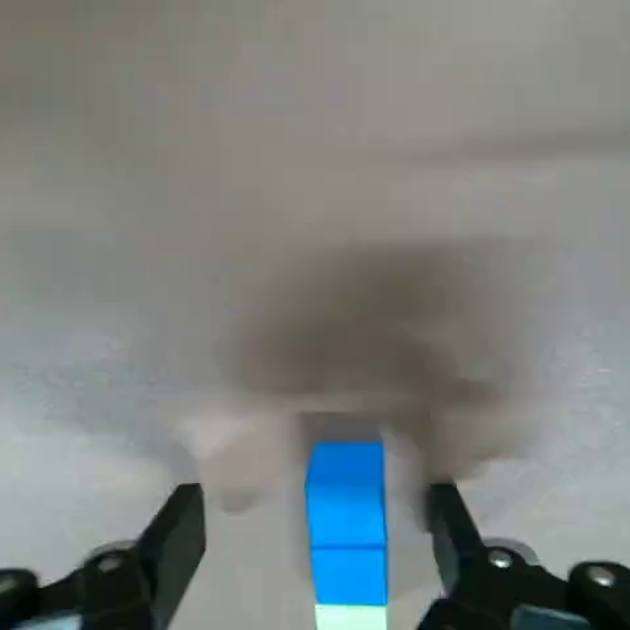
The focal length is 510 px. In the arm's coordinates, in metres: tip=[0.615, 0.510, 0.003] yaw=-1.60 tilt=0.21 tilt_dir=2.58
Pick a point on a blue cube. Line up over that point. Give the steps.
Blue cube: at (348, 507)
Spot straight below the gripper: (320, 495)
Gap right in the picture ≈ 0.011 m
Gap up in the picture ≈ 0.018 m (measured parallel to the ground, though from here the point appears below the landing spot)
Picture right, in the arm's axes = (cos(yaw), sin(yaw)) = (cos(-1.60), sin(-1.60)) = (-0.029, -1.000)
Picture up, in the arm's axes = (-sin(yaw), cos(yaw)) = (1.000, -0.029)
Move = gap right × picture right + gap up × picture up = 0.011 × (-0.029, -1.000) + 0.018 × (1.000, -0.029) = (0.018, -0.012) m
Target = tip + move = (0.615, 0.510) + (0.018, -0.012) = (0.633, 0.498) m
Distance to move = √(0.018² + (-0.012)²) = 0.022 m
Lined up already (within 0.02 m)? 0.022 ≥ 0.02, so no
